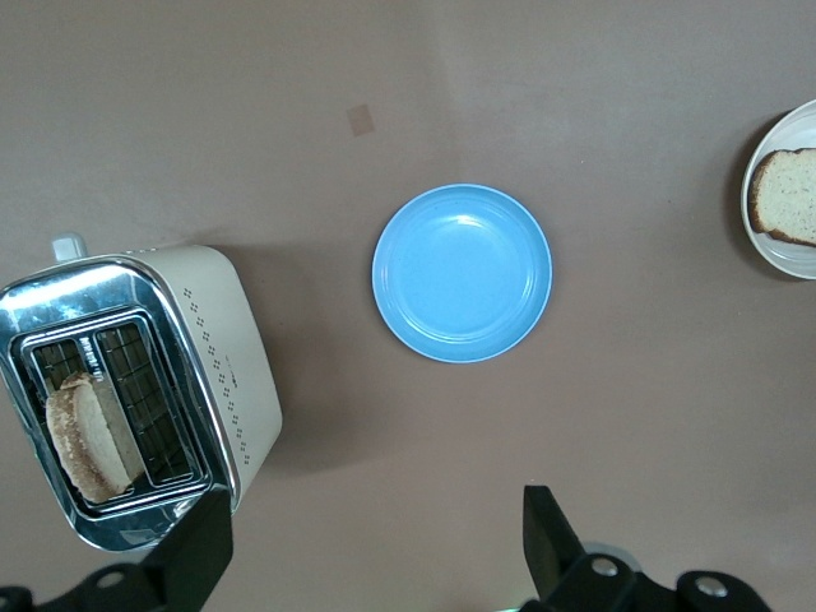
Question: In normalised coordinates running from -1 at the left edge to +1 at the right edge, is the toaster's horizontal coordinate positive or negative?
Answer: negative

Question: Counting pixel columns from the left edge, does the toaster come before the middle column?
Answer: yes

